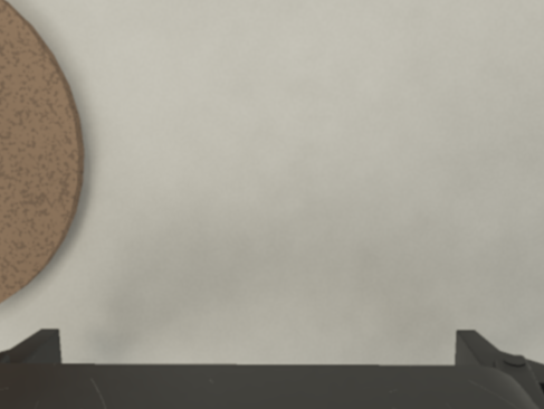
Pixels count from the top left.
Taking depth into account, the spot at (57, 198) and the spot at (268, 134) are 0.058 m apart.
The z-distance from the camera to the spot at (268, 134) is 0.134 m.
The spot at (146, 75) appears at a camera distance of 0.132 m.
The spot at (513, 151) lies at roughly 0.133 m from the camera.
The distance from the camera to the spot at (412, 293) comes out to 0.141 m.
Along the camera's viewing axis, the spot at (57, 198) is 0.135 m out.
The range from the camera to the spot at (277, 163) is 0.135 m.
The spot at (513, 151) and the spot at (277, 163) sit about 0.063 m from each other.
